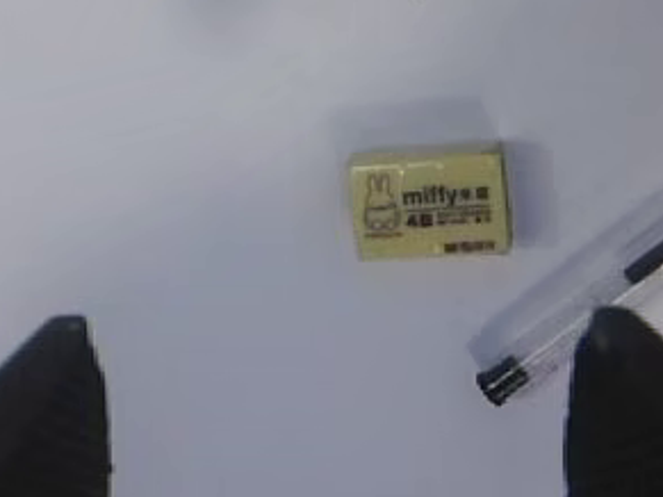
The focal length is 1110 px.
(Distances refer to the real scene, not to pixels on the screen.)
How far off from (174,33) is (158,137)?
2.4cm

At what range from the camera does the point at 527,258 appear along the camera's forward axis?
240mm

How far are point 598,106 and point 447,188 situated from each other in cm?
3.5

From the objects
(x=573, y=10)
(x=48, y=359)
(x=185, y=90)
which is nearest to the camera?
(x=48, y=359)

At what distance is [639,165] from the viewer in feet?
0.75

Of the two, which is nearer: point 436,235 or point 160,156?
point 436,235

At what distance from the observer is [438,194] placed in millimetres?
229

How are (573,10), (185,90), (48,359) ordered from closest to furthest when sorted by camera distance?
(48,359) → (573,10) → (185,90)

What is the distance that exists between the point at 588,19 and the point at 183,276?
108mm

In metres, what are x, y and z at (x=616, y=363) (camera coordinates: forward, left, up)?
(0.104, -0.026, -0.010)

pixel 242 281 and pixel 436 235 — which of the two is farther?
pixel 242 281

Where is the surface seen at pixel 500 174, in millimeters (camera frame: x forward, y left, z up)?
(225, -34, 15)

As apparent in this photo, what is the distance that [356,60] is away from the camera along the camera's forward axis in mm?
236

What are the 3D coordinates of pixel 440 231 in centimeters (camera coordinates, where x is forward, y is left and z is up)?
(23.1, -2.3, 0.4)

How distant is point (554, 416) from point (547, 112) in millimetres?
67

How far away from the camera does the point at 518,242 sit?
0.24 m

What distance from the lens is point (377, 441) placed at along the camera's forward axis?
0.857 ft

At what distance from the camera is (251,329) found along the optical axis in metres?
0.26

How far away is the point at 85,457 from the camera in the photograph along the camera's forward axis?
0.368 ft

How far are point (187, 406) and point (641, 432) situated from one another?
18.5 cm

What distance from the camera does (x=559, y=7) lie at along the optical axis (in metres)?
0.22

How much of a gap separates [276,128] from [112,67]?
0.133ft
